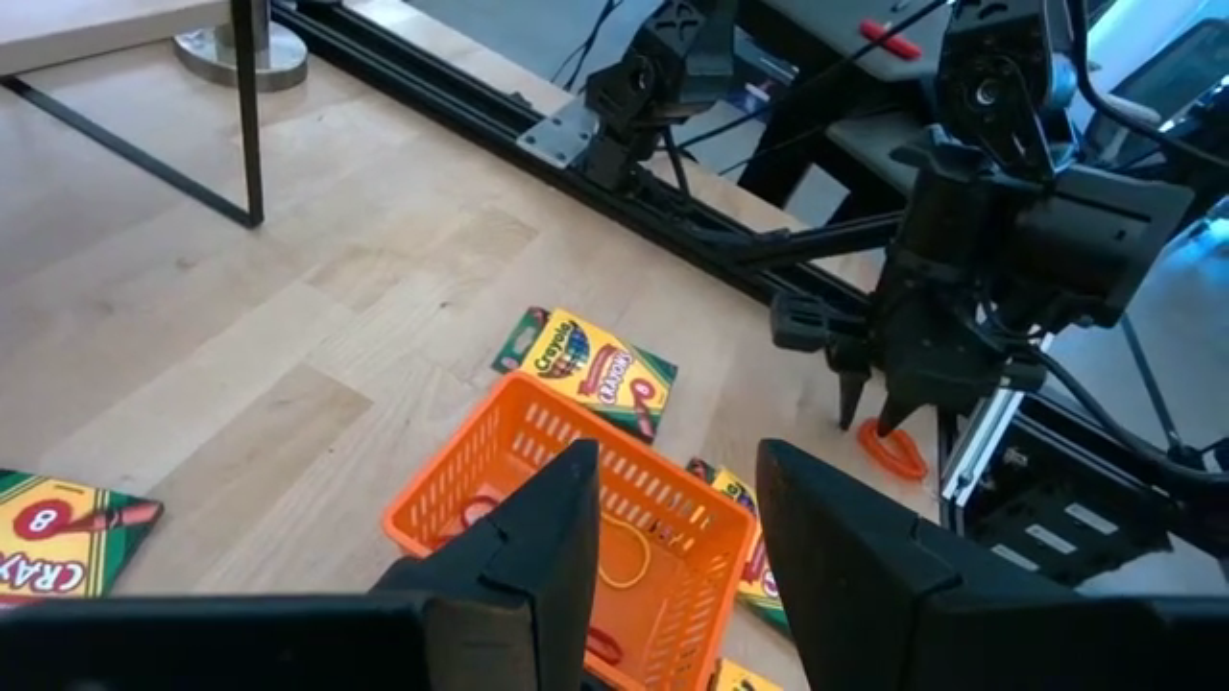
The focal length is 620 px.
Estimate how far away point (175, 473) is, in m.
0.292
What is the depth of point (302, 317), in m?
0.377
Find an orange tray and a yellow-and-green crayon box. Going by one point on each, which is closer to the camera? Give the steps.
Orange tray: at (663, 617), depth ≈ 32.5 cm
Yellow-and-green crayon box: at (582, 361), depth ≈ 41.8 cm
Comparison: 32.5 < 41.8
Answer: orange tray
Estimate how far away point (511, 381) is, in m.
0.331
